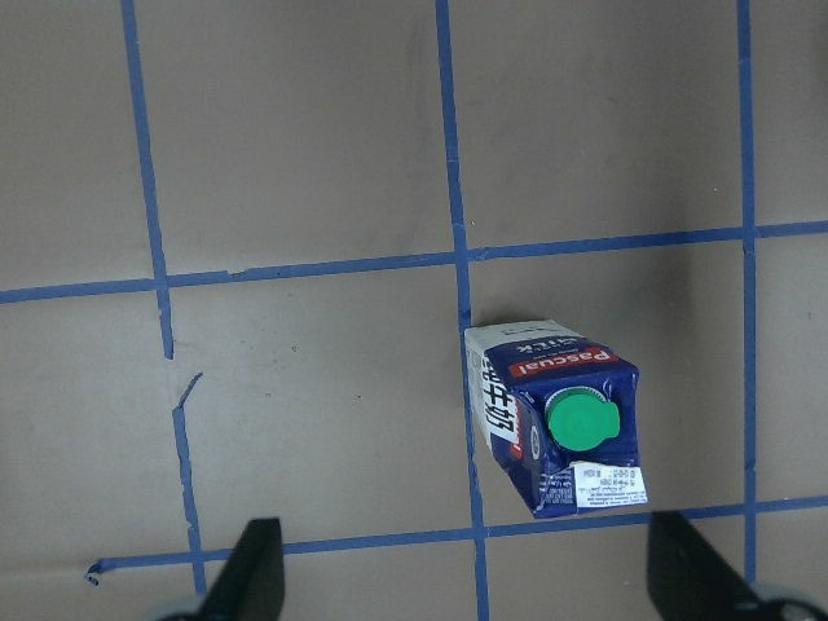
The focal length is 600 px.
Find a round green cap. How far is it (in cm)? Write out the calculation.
Position in the image: (582, 419)
Edge pixels: (547, 419), (619, 419)
Apparent size = 619 - 547 = 72 px
Physical size ≈ 3.6 cm
Distance = focal length × physical size / apparent size = 600 × 3.6 / 72 = 30.0 cm
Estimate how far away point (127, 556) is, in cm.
52.1
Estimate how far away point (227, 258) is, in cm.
48.9
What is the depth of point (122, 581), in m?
0.52
